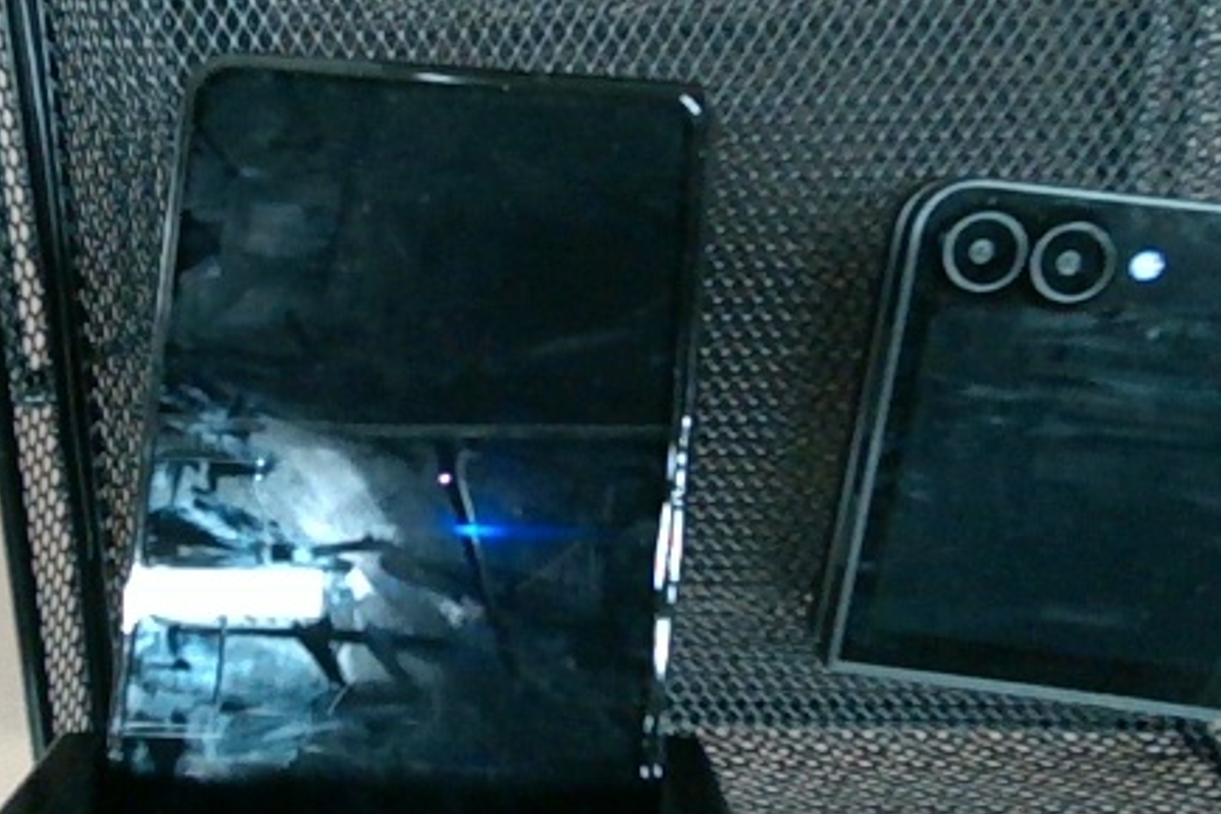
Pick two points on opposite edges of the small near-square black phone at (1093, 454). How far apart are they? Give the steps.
Actual size ≈ 8.3 cm
Opposite edges: (1061, 698), (1128, 197)
Size in the image = sqrt((1128 - 1061)^2 + (698 - 197)^2) = 505 px
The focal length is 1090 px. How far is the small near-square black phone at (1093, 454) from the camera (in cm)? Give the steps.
Depth = focal length * actual size / size in the image = 1090 * 8.3 / 505 = 17.9 cm
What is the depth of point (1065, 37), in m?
0.280
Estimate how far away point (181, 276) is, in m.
0.144
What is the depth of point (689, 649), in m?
0.321
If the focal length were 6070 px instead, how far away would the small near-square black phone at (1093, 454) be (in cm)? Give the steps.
Depth = focal length * actual size / size in the image = 6070 * 8.3 / 505 = 99.8 cm
